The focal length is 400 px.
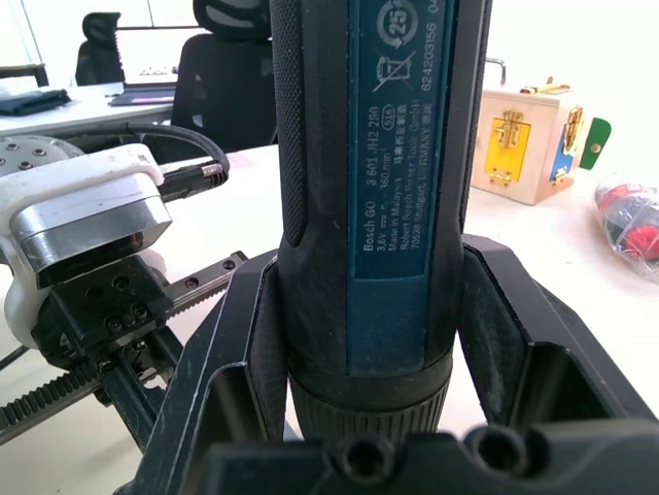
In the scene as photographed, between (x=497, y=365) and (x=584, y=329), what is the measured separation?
0.01 meters

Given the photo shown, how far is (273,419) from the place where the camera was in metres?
0.07

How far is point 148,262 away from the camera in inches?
6.34

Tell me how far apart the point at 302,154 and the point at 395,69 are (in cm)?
1.9

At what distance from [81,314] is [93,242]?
0.113 ft

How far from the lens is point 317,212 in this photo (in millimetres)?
68

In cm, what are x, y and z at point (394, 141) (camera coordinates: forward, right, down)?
(6.2, 1.0, -1.6)

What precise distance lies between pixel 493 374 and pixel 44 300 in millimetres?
146

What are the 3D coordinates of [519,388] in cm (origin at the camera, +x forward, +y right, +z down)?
(6.1, 2.9, 2.2)

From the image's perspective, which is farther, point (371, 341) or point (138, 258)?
point (138, 258)

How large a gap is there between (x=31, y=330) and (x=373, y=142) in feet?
0.51

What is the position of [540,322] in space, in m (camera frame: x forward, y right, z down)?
(0.061, 0.032, 0.012)

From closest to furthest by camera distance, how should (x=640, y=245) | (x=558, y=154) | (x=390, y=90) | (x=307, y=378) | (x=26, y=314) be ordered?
(x=390, y=90), (x=307, y=378), (x=26, y=314), (x=640, y=245), (x=558, y=154)

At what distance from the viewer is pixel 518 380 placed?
61mm

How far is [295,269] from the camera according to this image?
0.07 m

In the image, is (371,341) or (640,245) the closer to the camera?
(371,341)

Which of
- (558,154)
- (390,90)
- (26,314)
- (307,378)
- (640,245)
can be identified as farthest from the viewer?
(558,154)

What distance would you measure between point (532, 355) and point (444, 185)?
0.03 meters

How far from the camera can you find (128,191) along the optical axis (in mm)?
120

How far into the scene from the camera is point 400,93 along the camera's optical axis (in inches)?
2.38

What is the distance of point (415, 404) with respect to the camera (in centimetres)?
8.4

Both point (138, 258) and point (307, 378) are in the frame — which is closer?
point (307, 378)

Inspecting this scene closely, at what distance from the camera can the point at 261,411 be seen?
0.209ft
